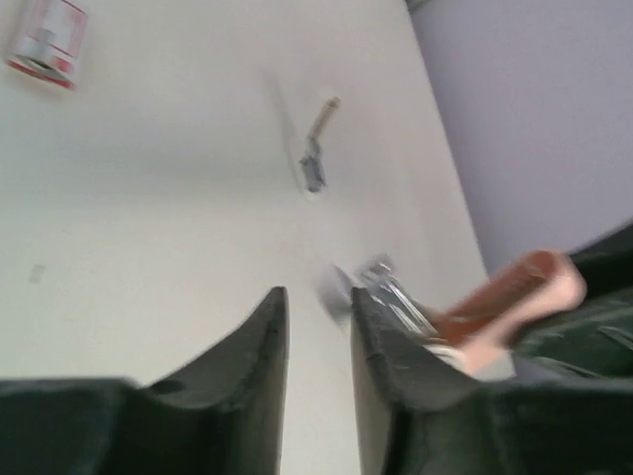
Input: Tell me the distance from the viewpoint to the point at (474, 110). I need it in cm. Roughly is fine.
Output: 81 centimeters
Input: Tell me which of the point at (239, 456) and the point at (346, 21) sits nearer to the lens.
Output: The point at (239, 456)
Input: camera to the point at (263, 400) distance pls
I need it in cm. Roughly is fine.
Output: 9 centimeters
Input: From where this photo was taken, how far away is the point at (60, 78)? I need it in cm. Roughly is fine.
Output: 32 centimeters
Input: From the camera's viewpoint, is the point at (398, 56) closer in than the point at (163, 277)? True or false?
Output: False
